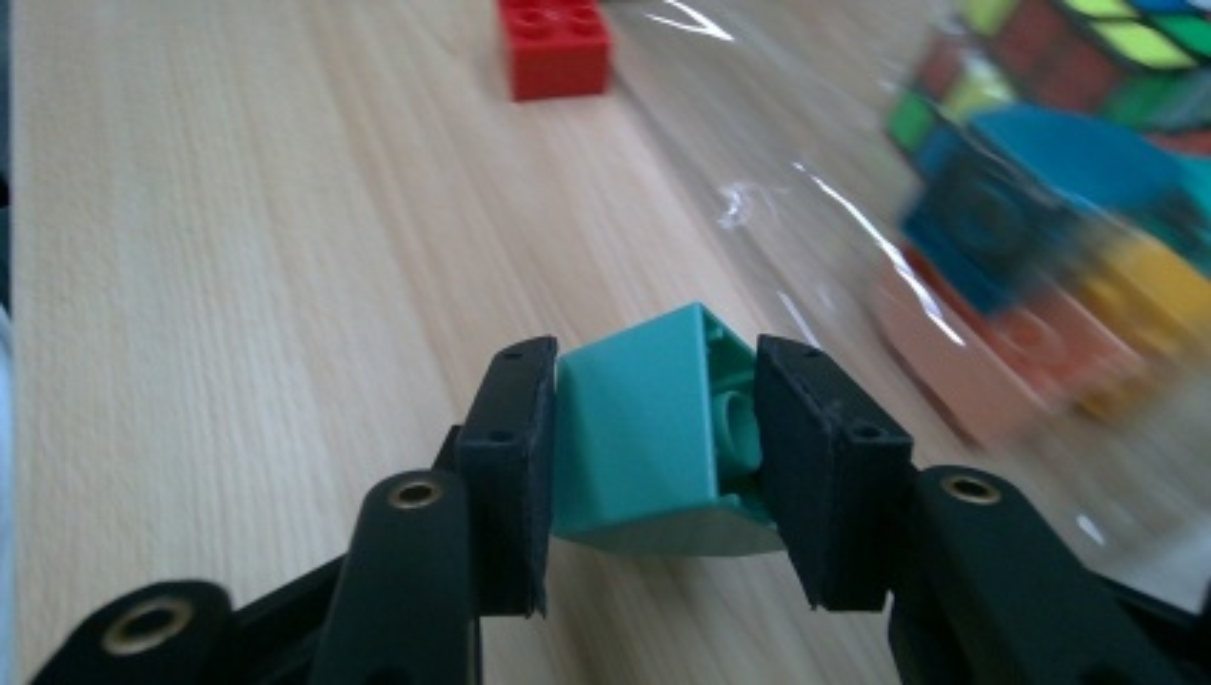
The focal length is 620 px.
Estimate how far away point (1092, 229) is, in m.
0.11
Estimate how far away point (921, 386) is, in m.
0.15
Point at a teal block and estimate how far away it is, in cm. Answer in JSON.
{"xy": [658, 446], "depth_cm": 8.9}
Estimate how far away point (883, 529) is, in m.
0.07
